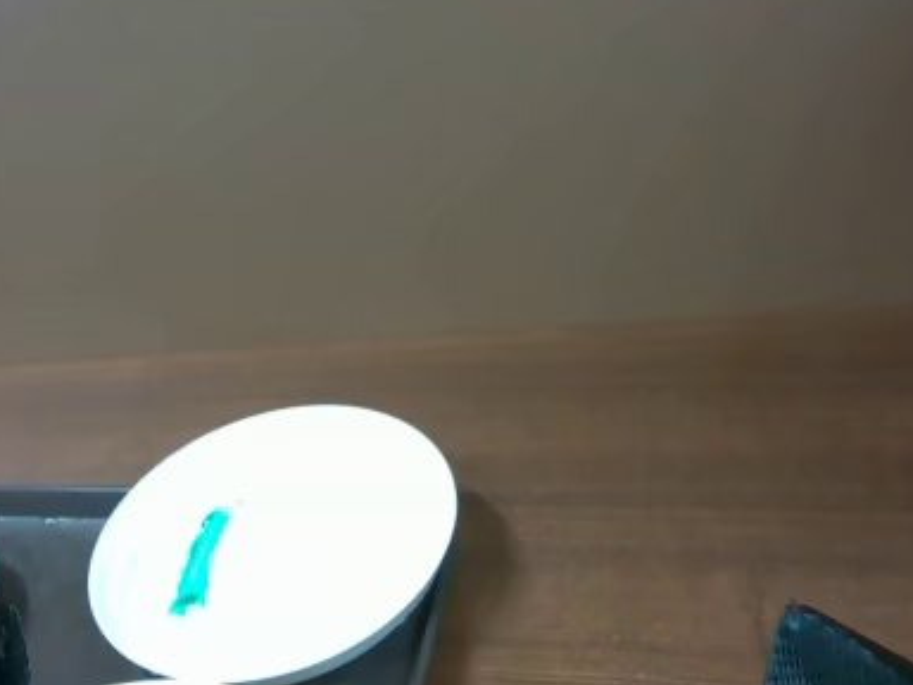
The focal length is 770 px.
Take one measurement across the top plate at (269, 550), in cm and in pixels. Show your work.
Real size ≈ 17.6 cm
Edge pixels: (106, 633), (446, 463)
Size in the image = √((446 - 106)² + (633 - 463)²) = 380 px
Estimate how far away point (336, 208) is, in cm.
60.1
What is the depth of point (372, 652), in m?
0.335
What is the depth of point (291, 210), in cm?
60.8
